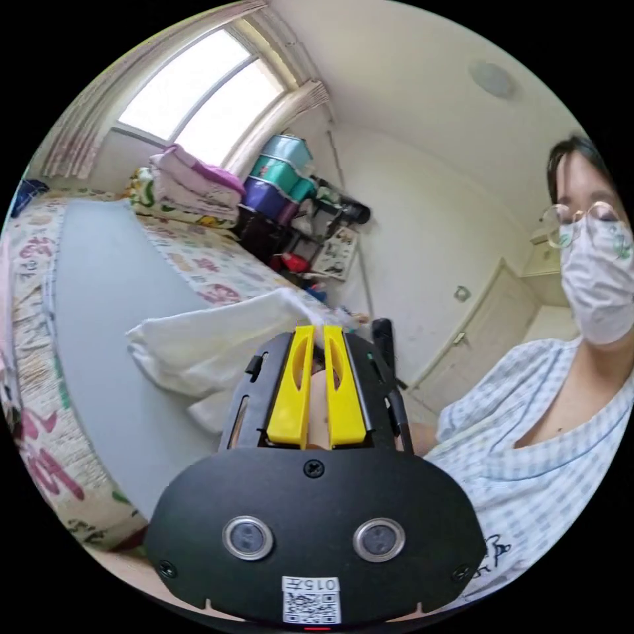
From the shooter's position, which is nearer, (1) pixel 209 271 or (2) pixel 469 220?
(1) pixel 209 271

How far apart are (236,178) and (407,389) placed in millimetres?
3187

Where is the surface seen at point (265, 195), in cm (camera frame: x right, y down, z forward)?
(-55.8, -135.7, 165.1)

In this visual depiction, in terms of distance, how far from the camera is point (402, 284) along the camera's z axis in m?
2.239

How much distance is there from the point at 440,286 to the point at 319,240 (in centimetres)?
167.5

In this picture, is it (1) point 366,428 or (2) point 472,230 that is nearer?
(1) point 366,428

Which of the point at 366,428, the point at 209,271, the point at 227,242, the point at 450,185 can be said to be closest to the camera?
the point at 366,428

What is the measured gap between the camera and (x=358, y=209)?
6.612 feet

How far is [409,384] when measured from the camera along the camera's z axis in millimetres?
2369

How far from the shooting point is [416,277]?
2.175 m

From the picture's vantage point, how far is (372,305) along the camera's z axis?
2.383 meters

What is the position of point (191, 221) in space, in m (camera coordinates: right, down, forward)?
(-0.978, -0.781, 1.101)

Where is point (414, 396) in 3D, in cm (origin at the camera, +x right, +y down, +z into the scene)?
(139.0, 105.9, 236.2)

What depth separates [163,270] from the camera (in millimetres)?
493

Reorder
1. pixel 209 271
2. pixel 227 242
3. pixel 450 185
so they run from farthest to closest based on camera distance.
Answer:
1. pixel 450 185
2. pixel 227 242
3. pixel 209 271

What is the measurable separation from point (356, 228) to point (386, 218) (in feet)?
1.395

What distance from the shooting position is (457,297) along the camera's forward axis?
2.050 meters

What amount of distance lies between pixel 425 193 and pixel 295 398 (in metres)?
2.975

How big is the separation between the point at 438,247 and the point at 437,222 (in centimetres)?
36.1

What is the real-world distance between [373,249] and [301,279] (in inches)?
40.41

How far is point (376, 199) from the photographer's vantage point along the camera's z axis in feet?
7.014

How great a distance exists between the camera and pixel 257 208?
5.606 feet

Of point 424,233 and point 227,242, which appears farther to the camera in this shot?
point 424,233
